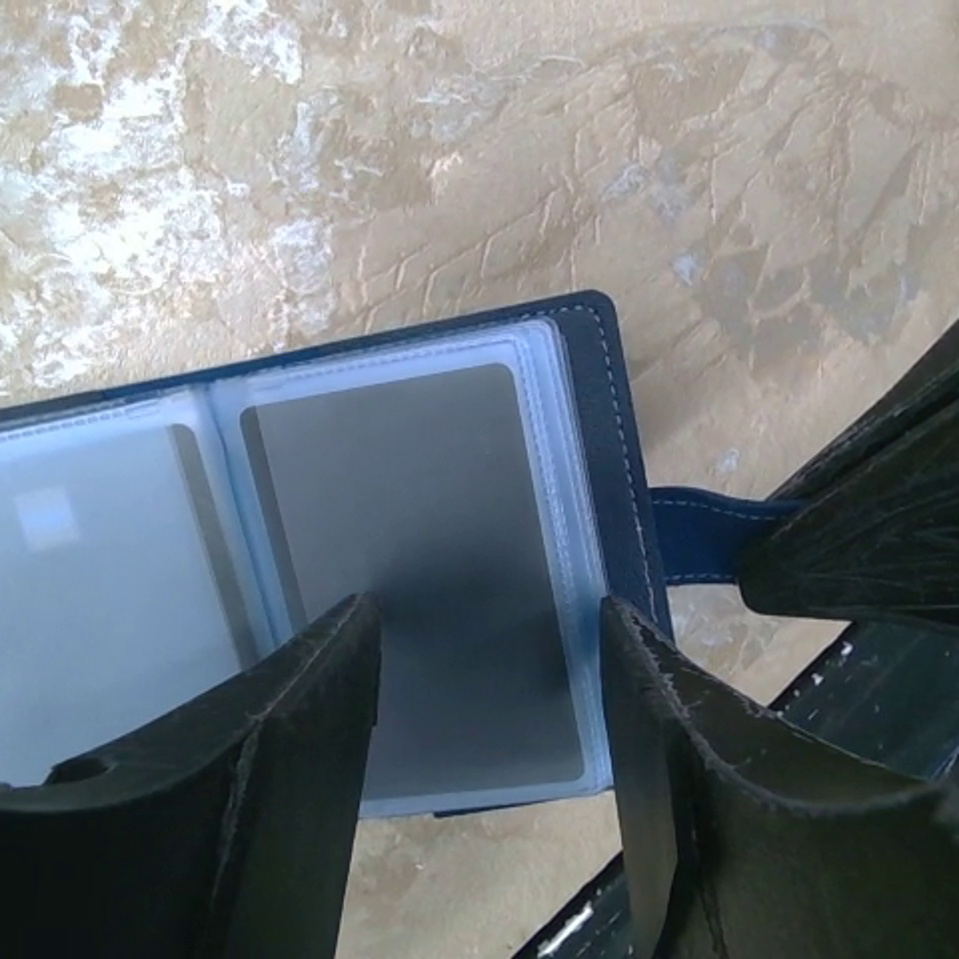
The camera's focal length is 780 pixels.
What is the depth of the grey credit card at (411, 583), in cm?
15.7
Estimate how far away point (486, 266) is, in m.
0.179
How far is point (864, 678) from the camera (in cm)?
24.2
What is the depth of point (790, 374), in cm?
22.2
